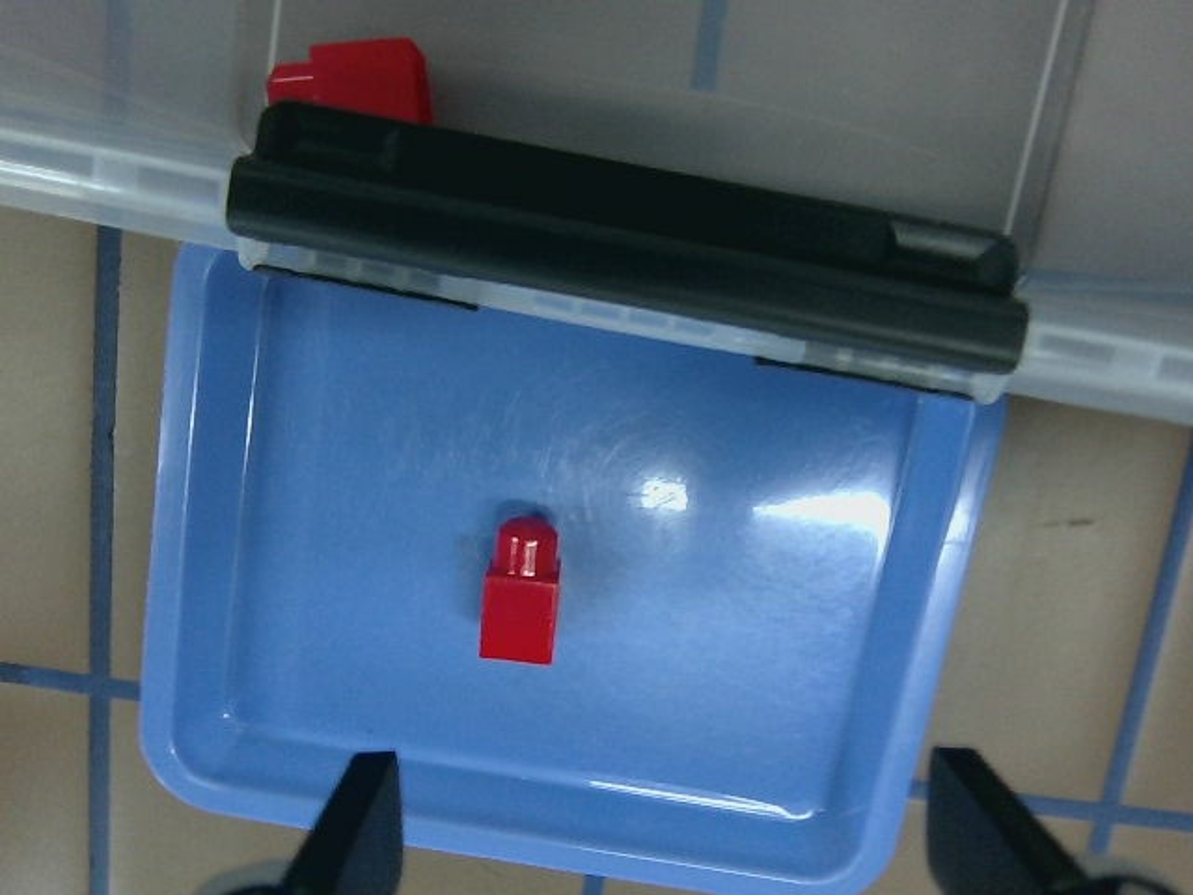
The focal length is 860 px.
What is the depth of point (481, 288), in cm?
19.9
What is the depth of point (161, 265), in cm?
36.3
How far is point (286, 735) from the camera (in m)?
0.401
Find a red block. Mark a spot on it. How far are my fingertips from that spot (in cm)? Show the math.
Where the fingertips would meet: at (667, 761), depth ≈ 16.0 cm
Red block: at (519, 606), depth ≈ 35.5 cm
Forward = object depth - fingertip depth = 35.5 - 16.0 = 19.5 cm
Right of the fingertips ≈ -4.7 cm
Down from the fingertips ≈ 0.7 cm
Straight-line distance = √(forward² + right² + down²) = √(19.5² + (-4.7)² + 0.7²) = 20.1 cm
